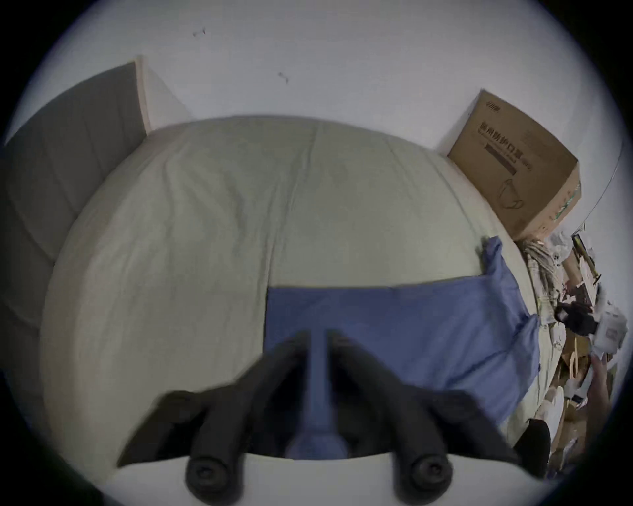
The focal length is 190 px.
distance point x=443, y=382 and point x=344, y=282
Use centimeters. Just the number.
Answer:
21.3
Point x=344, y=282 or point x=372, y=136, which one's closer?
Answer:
point x=344, y=282
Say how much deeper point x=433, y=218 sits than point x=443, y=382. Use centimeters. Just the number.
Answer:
20.4
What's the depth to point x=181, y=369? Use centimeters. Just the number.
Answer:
15.0
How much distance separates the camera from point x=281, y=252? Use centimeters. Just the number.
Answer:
26.1
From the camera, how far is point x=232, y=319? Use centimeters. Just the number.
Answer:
19.8
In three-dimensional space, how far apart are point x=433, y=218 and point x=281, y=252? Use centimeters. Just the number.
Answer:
36.1
